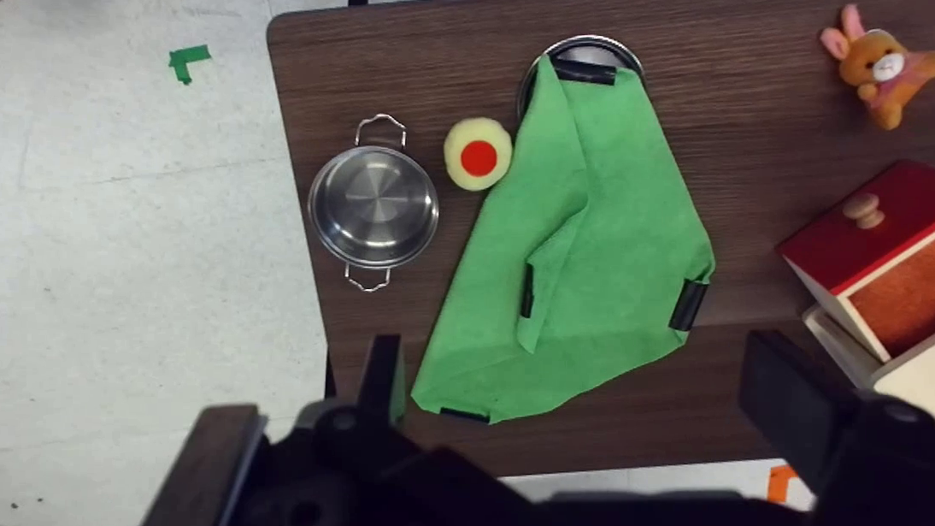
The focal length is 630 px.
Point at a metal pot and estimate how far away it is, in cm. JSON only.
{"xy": [374, 206], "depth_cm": 52.1}
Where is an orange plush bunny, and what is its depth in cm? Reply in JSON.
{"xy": [871, 63], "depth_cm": 46.1}
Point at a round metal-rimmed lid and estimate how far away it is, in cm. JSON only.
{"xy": [595, 50], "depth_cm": 47.9}
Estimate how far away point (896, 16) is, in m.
0.468
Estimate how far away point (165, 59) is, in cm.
118.4
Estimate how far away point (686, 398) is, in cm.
62.0
